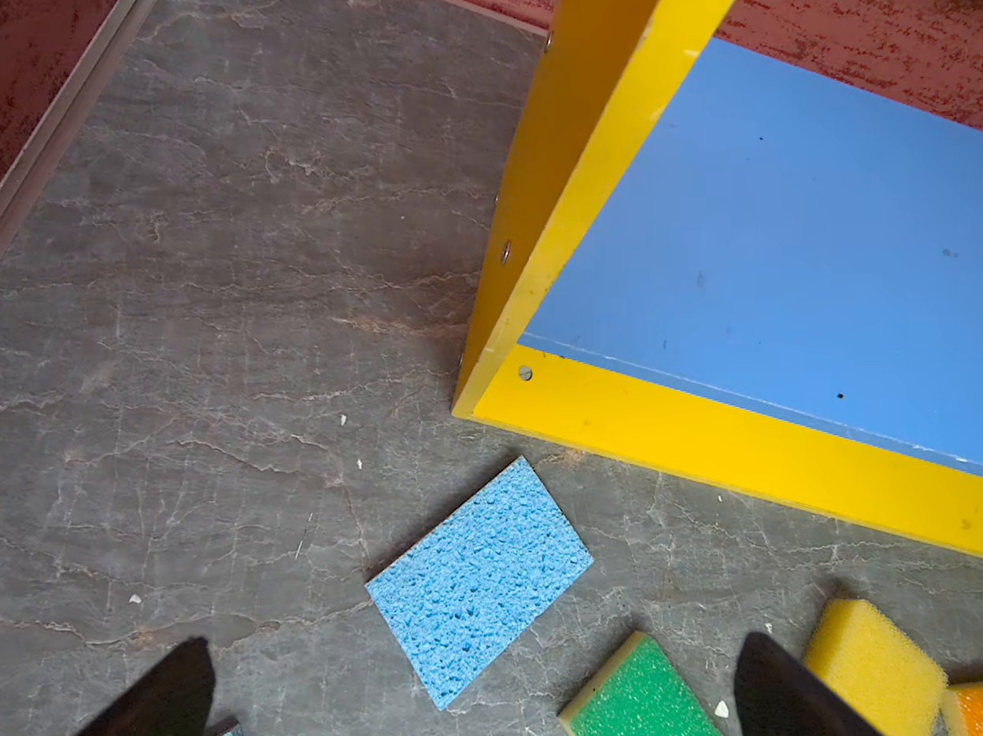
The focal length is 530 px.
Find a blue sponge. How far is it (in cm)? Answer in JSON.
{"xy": [497, 561], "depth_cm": 32.0}
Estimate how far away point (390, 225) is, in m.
0.394
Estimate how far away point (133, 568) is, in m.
0.297
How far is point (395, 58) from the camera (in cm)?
44.5
